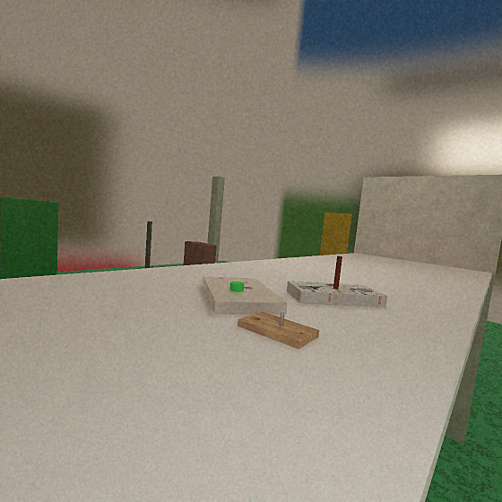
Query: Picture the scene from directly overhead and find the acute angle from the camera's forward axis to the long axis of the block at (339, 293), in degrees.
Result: 80°
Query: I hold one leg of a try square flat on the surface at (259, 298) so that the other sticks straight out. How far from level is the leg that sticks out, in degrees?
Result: 89°
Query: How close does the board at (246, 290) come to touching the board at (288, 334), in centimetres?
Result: 1.6 centimeters
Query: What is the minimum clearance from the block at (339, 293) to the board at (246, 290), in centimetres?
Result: 5.3 centimeters
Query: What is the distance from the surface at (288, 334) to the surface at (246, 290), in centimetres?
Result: 17.9 centimeters
